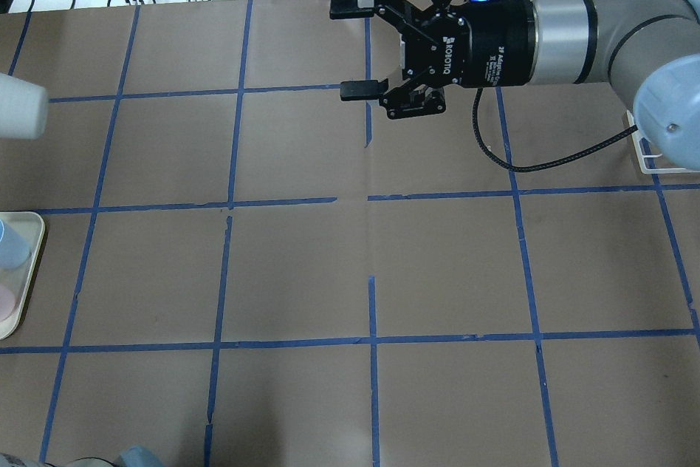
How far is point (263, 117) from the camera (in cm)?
96.4
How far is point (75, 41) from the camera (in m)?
1.072
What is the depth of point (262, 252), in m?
0.857
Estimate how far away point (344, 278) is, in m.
0.828
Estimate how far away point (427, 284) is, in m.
0.818
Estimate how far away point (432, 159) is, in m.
0.908
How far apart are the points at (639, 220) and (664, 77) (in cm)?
55.5
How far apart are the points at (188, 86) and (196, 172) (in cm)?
19.0
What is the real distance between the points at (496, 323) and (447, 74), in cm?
44.6
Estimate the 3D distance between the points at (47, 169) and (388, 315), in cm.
67.3
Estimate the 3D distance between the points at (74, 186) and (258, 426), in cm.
54.0
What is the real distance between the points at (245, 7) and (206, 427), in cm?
81.2
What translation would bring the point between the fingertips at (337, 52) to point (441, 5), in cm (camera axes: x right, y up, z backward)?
8.9, 2.6, 4.6
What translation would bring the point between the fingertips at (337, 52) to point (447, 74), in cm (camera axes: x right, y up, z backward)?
10.3, -1.9, -0.5
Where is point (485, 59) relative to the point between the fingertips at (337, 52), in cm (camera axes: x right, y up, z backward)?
12.8, -1.7, 3.9
